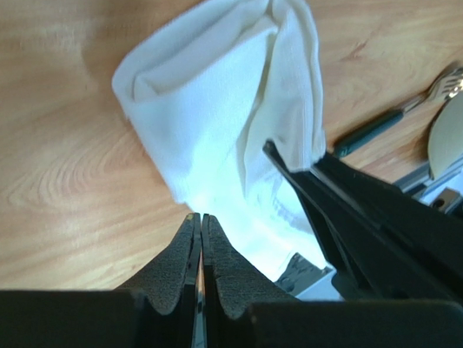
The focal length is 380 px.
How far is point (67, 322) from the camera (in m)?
0.032
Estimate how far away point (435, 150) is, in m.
0.443
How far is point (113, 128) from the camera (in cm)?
16.0
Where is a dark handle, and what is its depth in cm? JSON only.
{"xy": [379, 124], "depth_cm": 31.5}
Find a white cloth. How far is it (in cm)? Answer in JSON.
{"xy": [217, 81], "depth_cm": 15.8}
